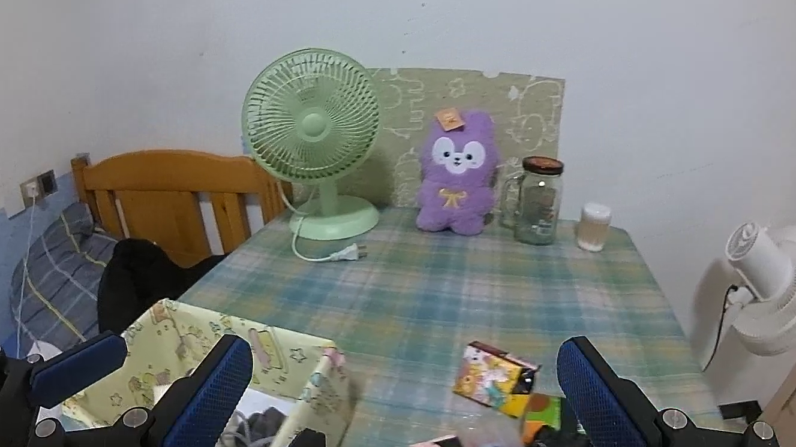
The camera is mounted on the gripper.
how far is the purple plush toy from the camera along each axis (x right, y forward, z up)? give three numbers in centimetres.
(9.3, 61.8, 8.9)
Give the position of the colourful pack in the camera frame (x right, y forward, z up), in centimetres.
(8.3, 31.3, -13.0)
